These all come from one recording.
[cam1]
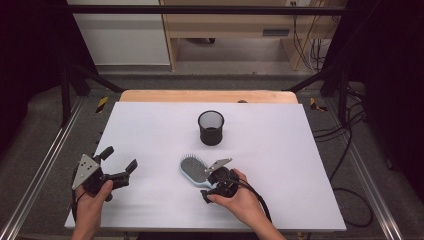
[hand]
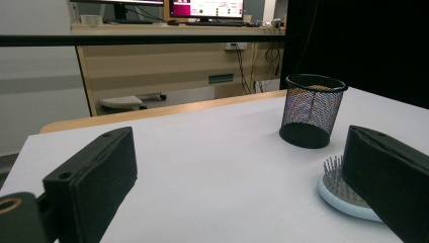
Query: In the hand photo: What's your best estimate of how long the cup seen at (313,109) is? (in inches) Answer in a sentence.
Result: Judging from the image, the cup seen at (313,109) is about 5.0in long.
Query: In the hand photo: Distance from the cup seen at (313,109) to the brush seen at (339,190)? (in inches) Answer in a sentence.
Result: The actual distance between the brush seen at (339,190) and the cup seen at (313,109) is close to 4.9in.
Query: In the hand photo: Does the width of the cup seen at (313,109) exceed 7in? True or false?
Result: False
